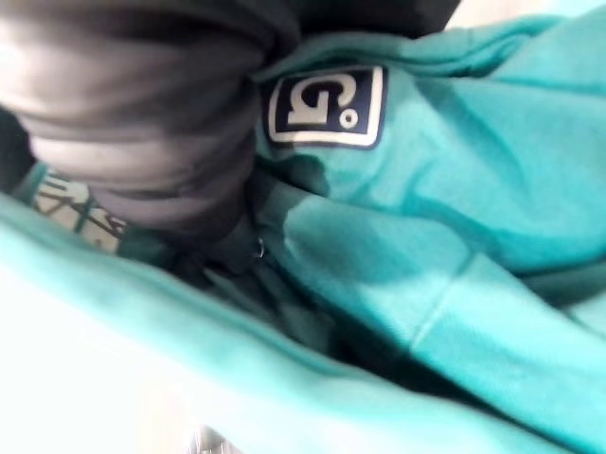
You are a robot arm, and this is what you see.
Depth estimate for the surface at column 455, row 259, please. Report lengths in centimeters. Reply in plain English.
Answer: I'd say 7.1 centimeters.
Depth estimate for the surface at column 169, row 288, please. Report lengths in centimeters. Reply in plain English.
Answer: I'd say 6.6 centimeters.
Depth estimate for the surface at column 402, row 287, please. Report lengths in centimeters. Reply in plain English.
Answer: I'd say 7.4 centimeters.
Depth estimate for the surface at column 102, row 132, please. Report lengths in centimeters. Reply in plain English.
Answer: I'd say 6.3 centimeters.
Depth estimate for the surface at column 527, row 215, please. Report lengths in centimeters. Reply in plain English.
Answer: I'd say 7.5 centimeters.
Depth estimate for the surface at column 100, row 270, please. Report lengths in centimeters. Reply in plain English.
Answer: I'd say 6.6 centimeters.
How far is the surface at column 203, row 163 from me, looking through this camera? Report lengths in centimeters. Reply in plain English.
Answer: Roughly 7.0 centimeters from the viewpoint.
